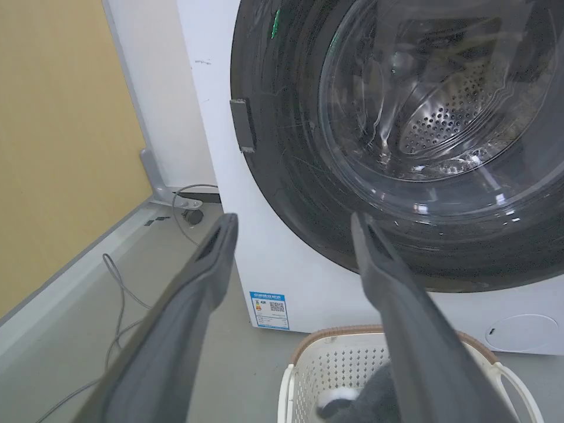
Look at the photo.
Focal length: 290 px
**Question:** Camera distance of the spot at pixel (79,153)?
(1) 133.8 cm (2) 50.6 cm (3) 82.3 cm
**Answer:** 3

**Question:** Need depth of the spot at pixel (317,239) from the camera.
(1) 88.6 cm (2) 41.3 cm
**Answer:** 2

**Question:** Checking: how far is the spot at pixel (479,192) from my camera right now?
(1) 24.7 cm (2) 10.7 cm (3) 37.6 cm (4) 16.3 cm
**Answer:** 3

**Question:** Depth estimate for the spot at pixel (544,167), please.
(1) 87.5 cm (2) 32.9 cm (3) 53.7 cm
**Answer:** 2

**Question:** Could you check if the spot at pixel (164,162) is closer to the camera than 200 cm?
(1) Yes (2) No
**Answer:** 1

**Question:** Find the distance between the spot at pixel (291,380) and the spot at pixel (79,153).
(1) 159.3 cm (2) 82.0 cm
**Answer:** 2

